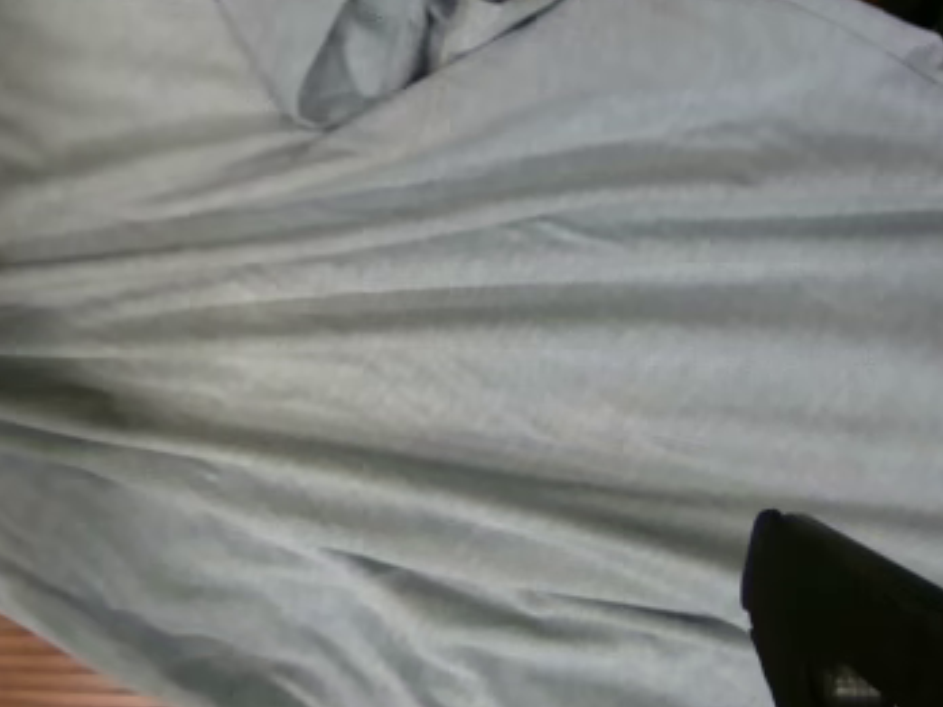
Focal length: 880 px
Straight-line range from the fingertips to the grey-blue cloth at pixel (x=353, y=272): 21.2 cm.
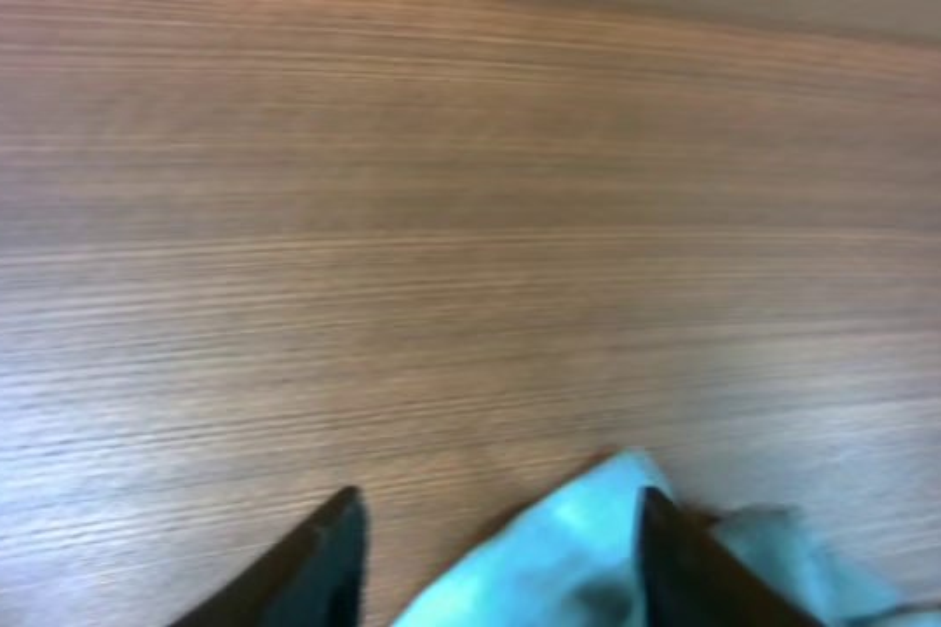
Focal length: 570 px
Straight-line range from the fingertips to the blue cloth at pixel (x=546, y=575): 8.3 cm.
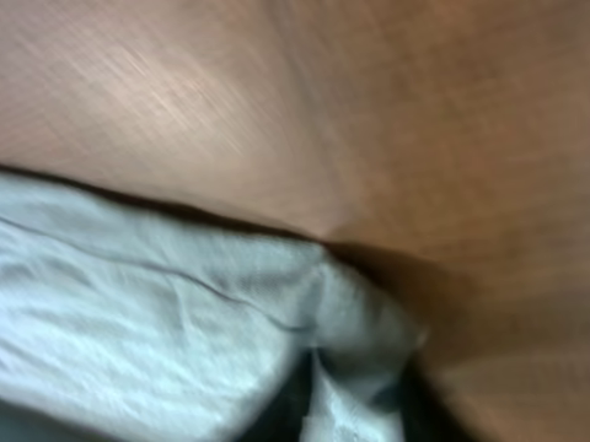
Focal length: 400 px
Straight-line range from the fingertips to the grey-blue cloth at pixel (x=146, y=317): 6.4 cm.
